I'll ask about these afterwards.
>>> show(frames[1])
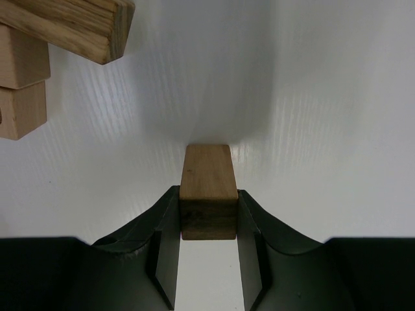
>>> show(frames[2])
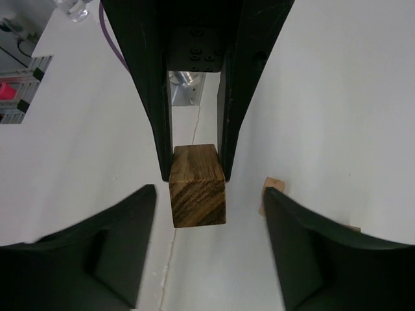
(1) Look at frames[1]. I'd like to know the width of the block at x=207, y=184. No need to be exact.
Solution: about 29 millimeters
